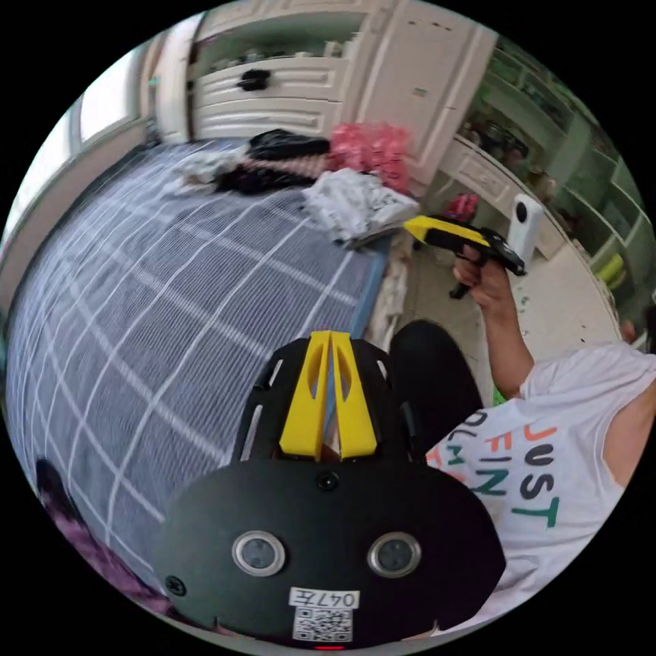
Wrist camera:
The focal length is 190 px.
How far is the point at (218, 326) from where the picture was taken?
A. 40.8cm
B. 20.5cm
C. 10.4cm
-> B.
